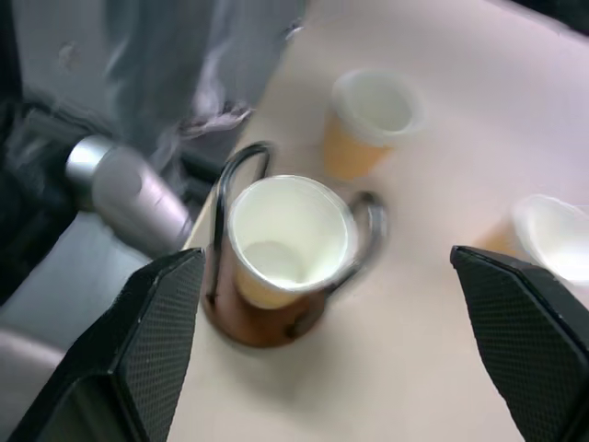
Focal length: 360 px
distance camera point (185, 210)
around 507 mm
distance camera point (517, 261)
around 82 mm
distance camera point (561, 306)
around 66 mm
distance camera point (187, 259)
around 91 mm
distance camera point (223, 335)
around 264 mm
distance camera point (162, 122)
around 866 mm
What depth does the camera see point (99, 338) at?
around 62 mm
